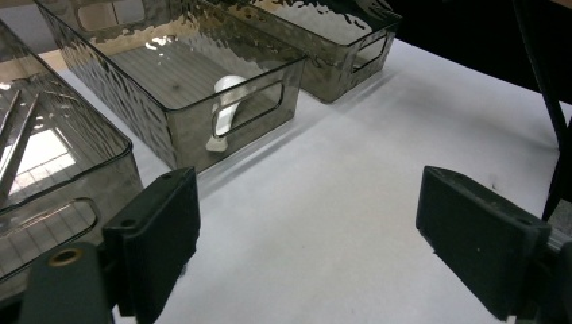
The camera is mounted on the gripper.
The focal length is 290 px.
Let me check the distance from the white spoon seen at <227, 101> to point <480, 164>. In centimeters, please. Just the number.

28.1

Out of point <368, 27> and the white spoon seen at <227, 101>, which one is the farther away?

point <368, 27>

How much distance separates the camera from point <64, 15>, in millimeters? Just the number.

333

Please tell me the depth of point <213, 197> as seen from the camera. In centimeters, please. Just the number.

25.0

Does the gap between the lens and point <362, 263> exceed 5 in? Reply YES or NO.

YES

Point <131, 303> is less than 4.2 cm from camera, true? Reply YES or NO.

NO

